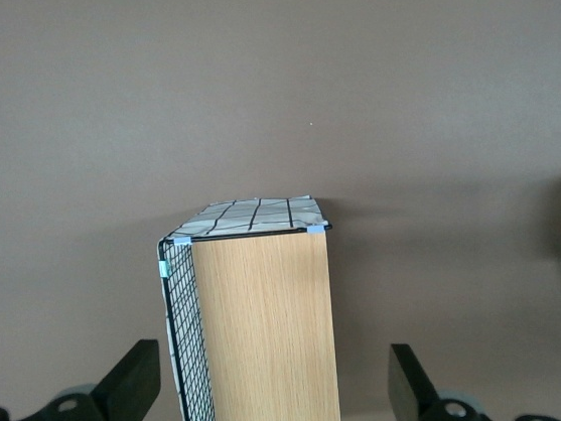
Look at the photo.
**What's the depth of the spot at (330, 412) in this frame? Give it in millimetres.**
419 mm

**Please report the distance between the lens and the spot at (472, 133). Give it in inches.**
22.0 in

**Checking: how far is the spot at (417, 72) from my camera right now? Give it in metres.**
0.549 m

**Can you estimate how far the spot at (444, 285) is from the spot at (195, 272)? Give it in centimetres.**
39.0 cm

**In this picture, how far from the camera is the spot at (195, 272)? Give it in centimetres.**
40.3 cm

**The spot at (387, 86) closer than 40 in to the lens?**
yes

